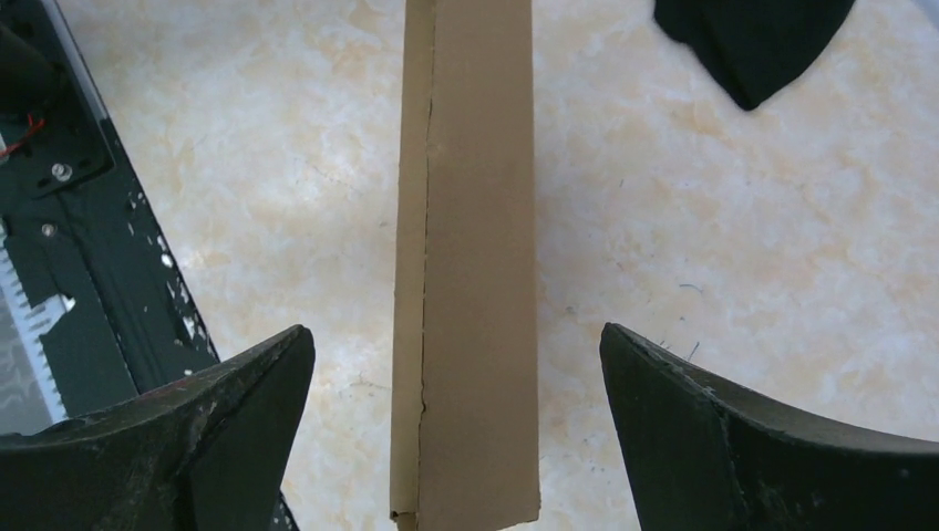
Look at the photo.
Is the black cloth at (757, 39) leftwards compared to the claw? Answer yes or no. no
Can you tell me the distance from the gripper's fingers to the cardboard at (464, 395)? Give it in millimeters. Close to 33mm.
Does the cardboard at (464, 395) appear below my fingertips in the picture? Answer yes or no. Yes.
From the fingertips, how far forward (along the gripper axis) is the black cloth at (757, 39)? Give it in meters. About 0.348m.
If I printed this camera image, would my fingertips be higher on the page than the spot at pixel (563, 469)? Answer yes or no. Yes.
